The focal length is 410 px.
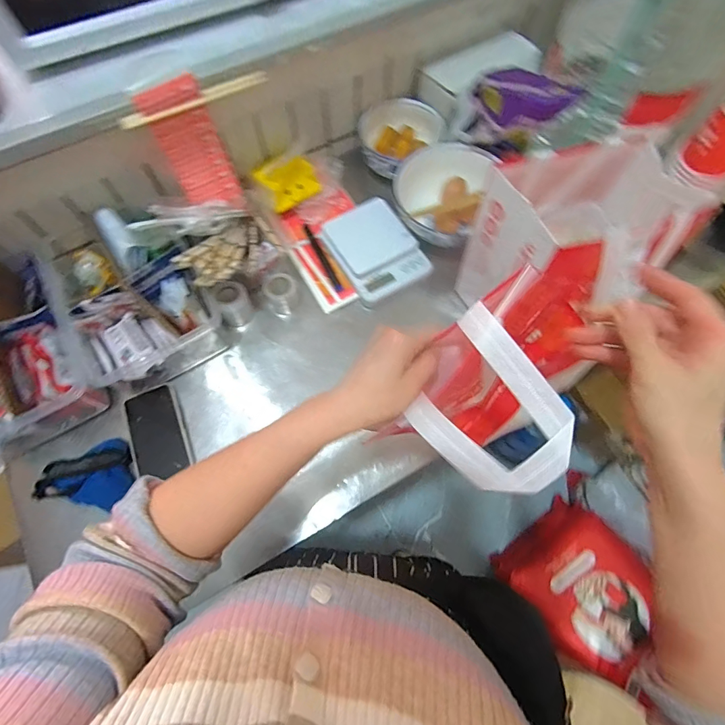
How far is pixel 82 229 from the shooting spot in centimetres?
67.0

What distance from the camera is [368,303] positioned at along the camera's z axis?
692 millimetres

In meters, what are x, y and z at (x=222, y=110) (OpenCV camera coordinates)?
(-0.217, -0.391, 0.638)

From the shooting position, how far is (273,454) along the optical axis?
31.7 cm

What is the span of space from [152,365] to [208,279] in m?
0.154

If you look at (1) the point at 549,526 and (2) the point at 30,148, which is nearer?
(2) the point at 30,148

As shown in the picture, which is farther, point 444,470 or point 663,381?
point 444,470

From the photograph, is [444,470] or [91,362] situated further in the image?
[444,470]

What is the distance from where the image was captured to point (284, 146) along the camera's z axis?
73.3 centimetres

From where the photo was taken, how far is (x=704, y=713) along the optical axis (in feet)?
0.807

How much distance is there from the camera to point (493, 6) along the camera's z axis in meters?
0.714

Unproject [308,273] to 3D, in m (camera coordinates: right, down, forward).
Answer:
(-0.095, -0.157, 0.720)

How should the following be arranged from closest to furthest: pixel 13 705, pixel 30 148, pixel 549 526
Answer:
1. pixel 13 705
2. pixel 30 148
3. pixel 549 526

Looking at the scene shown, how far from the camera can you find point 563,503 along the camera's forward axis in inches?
49.01

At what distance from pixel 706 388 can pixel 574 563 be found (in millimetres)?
979

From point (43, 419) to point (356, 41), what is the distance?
0.737 meters

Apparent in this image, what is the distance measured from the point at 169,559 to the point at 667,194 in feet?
2.103

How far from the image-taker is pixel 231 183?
0.684 metres

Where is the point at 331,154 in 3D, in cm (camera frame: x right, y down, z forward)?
(-6.0, -40.2, 79.7)

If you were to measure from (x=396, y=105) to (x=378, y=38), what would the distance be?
11.0 centimetres

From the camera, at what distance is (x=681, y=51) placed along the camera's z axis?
56.6cm

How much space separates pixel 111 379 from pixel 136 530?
34.3 cm

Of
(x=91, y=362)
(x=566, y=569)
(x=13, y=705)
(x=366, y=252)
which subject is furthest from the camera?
(x=566, y=569)
